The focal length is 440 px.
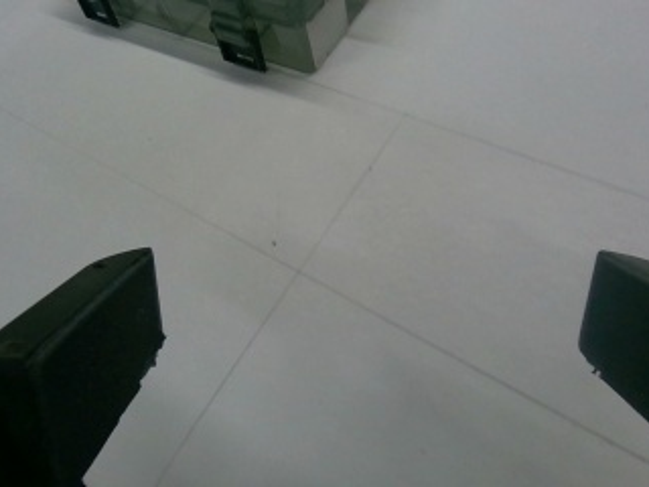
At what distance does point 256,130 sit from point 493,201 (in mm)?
121

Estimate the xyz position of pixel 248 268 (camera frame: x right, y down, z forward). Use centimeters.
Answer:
(-3.3, 1.1, 19.4)

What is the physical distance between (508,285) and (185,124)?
18.0 centimetres

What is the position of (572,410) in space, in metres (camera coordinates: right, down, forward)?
(0.084, 0.057, 0.148)

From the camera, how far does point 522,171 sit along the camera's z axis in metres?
0.191

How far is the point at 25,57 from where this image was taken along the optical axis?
11.46 inches

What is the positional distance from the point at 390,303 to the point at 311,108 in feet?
0.367

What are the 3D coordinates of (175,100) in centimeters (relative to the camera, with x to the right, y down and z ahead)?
(-8.4, -8.1, 24.8)

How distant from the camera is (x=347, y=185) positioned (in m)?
0.203

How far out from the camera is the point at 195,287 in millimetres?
194

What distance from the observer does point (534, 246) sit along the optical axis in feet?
0.574

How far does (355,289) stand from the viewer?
181 millimetres

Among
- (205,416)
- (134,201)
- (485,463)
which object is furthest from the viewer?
(134,201)

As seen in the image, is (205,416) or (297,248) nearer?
(205,416)

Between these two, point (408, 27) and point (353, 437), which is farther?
point (408, 27)

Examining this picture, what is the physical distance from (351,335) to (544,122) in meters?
0.131

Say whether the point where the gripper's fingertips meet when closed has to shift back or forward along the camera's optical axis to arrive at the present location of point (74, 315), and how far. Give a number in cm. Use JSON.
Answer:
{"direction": "back", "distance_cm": 4.6}

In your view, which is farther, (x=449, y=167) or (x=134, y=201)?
(x=134, y=201)

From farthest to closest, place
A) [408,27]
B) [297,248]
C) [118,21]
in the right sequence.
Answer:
1. [118,21]
2. [408,27]
3. [297,248]

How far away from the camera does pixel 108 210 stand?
0.222m

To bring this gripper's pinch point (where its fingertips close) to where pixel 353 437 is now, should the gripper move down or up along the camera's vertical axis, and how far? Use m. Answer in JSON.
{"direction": "down", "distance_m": 0.062}

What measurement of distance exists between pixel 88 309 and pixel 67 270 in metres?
0.165

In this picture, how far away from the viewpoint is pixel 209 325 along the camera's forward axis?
185mm

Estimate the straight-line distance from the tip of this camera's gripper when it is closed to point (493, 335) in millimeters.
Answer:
79

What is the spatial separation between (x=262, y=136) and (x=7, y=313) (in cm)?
14.6

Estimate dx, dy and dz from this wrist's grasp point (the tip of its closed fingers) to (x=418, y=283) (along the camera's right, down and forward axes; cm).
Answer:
(2.8, 0.9, 6.5)

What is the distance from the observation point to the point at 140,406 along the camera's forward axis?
0.571 feet
